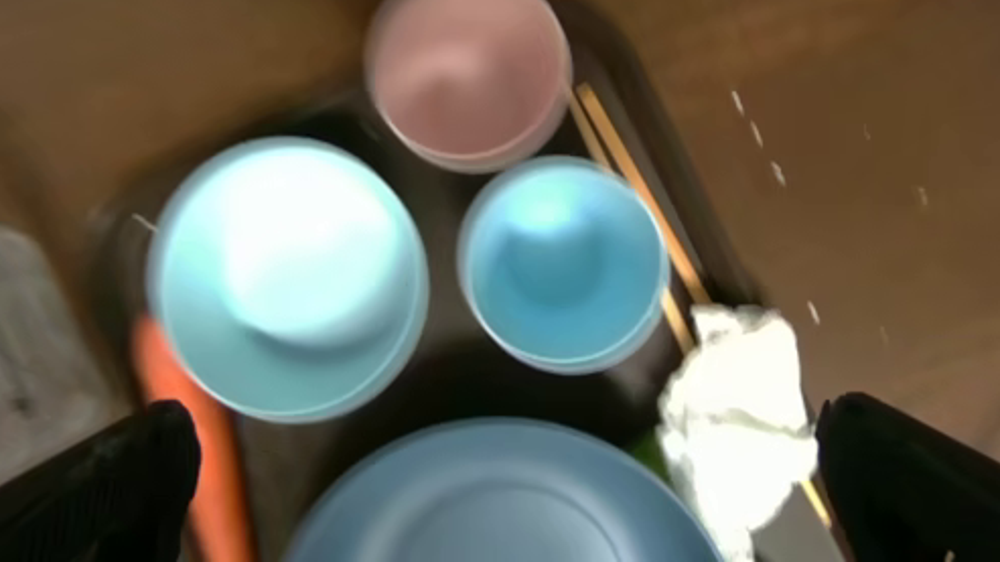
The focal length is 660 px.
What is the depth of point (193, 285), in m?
0.31
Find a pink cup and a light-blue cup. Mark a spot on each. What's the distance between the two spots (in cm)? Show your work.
Pink cup: pixel (467, 47), depth ≈ 26.5 cm
Light-blue cup: pixel (560, 258), depth ≈ 29.1 cm
Gap across the image ≈ 9.6 cm
Depth gap = 29.1 - 26.5 = 2.6 cm
Straight-line distance = √(gap across the image² + depth gap²) = √(9.6² + 2.6²) = 9.9 cm
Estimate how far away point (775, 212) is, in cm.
33.3
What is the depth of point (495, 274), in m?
0.27
